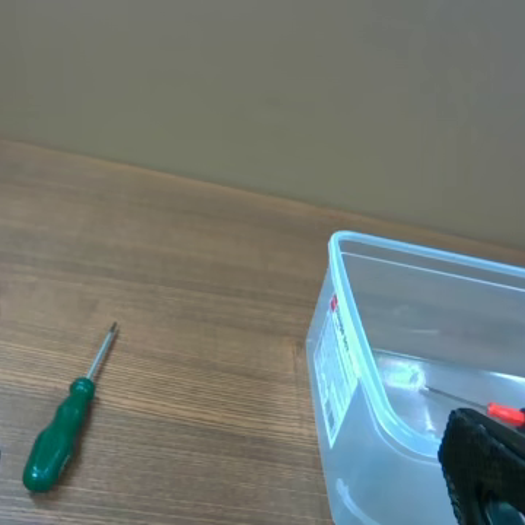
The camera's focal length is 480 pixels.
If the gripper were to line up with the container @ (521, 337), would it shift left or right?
right

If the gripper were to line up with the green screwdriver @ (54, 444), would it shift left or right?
left

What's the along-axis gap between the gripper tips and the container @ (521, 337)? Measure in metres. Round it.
about 0.24 metres

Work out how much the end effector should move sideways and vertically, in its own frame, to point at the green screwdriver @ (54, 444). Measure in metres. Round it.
0.09 metres to the left; 0.12 metres down

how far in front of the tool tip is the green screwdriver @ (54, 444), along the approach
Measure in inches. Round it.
about 4 inches

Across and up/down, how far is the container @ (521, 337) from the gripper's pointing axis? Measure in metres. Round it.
0.24 metres to the right; 0.15 metres down

